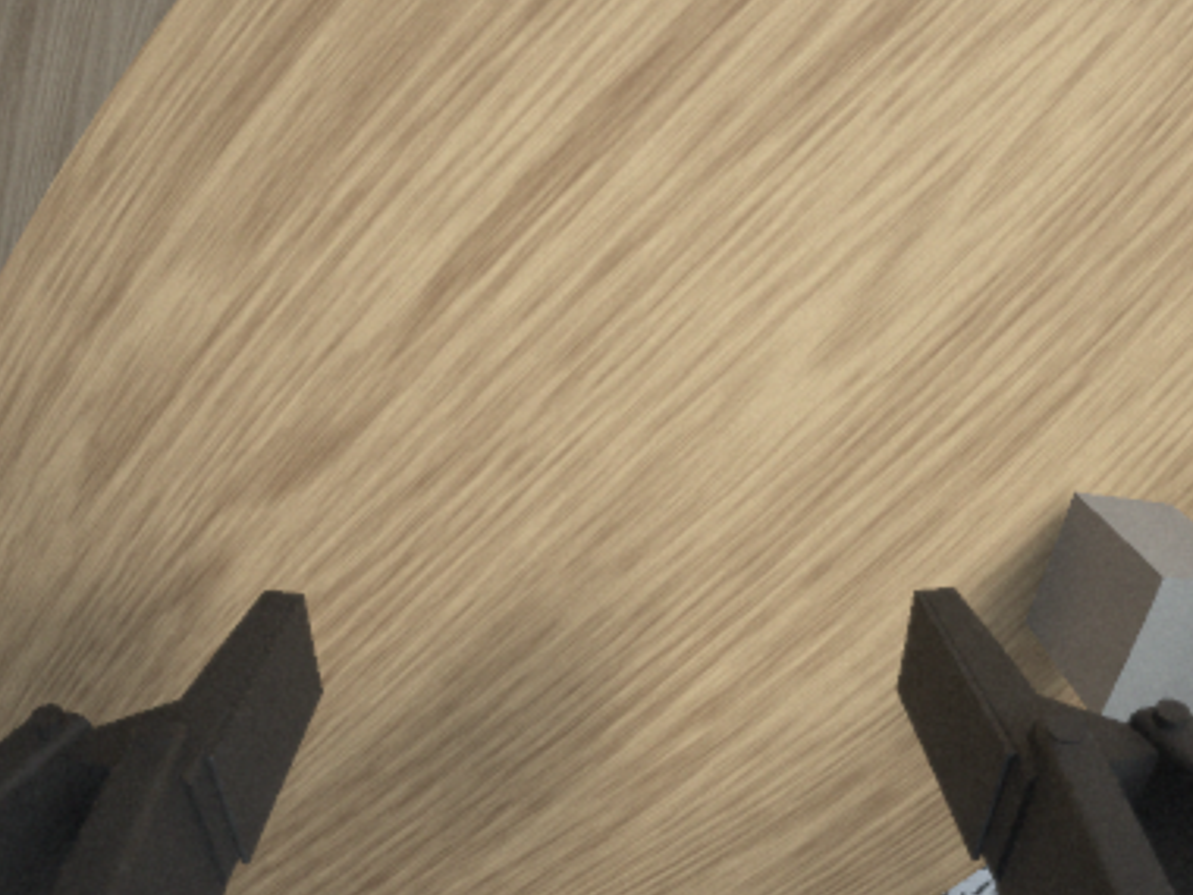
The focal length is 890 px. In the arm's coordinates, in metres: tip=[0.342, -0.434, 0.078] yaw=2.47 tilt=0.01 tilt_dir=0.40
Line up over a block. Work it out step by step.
Block: pixel (1141, 607)
Going straight down, the gripper lands at: (609, 458)
Offset right in the image ≈ 0.112 m
Offset up in the image ≈ -0.020 m
Image right, in the arm's axes = (cos(yaw), sin(yaw)) = (cos(2.47), sin(2.47)) = (-0.783, 0.622)
Image up, in the arm's axes = (-sin(yaw), cos(yaw)) = (-0.622, -0.783)
Move = offset right · image right + offset up · image up = 0.112 · (-0.783, 0.622) + (-0.020) · (-0.622, -0.783) = (-0.075, 0.085) m
New position = tip + move = (0.342, -0.434) + (-0.075, 0.085) = (0.267, -0.349) m
Length of the move = √((-0.075)² + 0.085²) = 0.113 m
Lined up already (within 0.02 m)? 0.113 ≥ 0.02, so no
